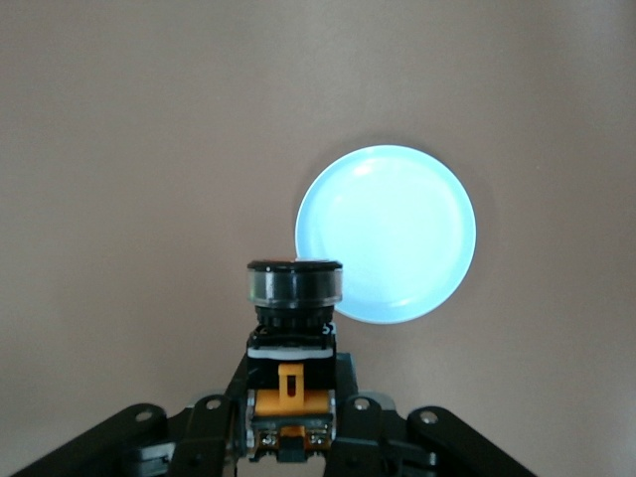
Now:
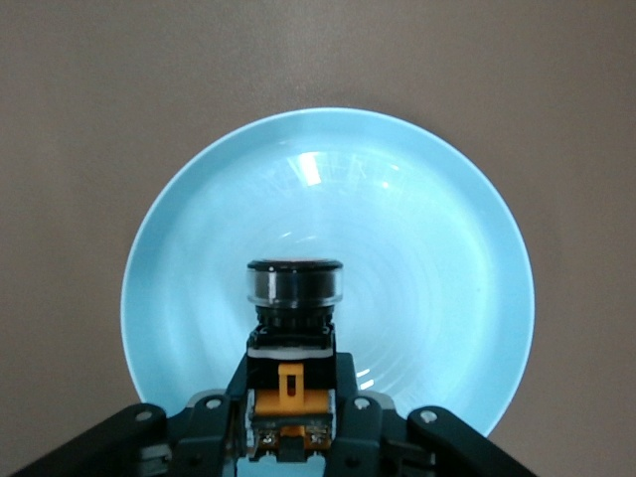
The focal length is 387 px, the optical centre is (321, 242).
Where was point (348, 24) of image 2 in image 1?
[391, 104]
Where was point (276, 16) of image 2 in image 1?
[358, 102]
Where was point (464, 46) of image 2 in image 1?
[446, 111]
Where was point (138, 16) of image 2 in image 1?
[297, 104]
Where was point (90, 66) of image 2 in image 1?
[276, 127]
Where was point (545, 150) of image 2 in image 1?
[486, 159]
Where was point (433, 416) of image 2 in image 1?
on the gripper
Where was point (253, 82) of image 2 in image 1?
[348, 132]
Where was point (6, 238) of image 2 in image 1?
[239, 204]
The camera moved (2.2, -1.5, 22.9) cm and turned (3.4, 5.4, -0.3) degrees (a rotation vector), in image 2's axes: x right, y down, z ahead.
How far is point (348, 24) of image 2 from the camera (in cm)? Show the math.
Same point in image 1: (391, 104)
Lens distortion: small
Corrected for the turn = (391, 104) rotated by (-3.4, -5.4, 0.3) degrees = (354, 131)
Shift in y = 131 − 24 = 107 px
Pixels from centre = 131 − 242 = -111 px
Depth = (focal length × move down − pixels from centre × move ahead) / shift = (387 × (-1.5) − (-111) × 22.9) / 107 = (-580.5 − (-2541.9)) / 107 = 1961.4 / 107 = 18.3 cm
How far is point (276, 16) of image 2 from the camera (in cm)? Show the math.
Same point in image 1: (358, 102)
Lens distortion: small
Corrected for the turn = (358, 102) rotated by (-3.4, -5.4, 0.3) degrees = (322, 128)
Shift in y = 128 − 16 = 112 px
Pixels from centre = 128 − 242 = -114 px
Depth = (focal length × move down − pixels from centre × move ahead) / shift = (387 × (-1.5) − (-114) × 22.9) / 112 = (-580.5 − (-2610.6)) / 112 = 2030.1 / 112 = 18.1 cm
